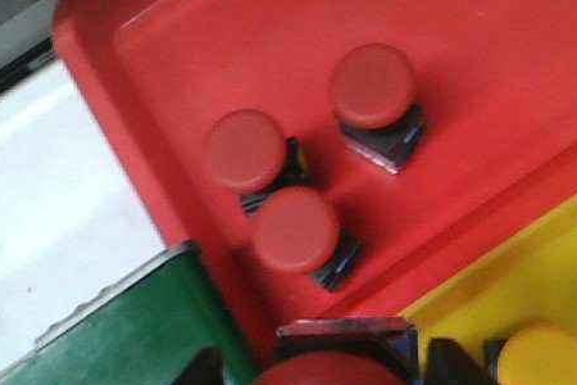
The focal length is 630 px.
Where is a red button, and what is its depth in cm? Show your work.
Location: (373, 78)
Endpoints: (331, 85), (414, 85)
Size in the image = 414 − 331 = 83 px
Actual size ≈ 3.5 cm
Distance = focal length × actual size / size in the image = 630 × 3.5 / 83 = 26.6 cm
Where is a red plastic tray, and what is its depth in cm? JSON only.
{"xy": [562, 46], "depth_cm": 33.7}
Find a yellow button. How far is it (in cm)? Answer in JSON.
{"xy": [548, 365], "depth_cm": 23.6}
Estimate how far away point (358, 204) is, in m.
0.334
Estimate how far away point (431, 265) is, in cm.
29.8
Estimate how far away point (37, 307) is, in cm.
35.2
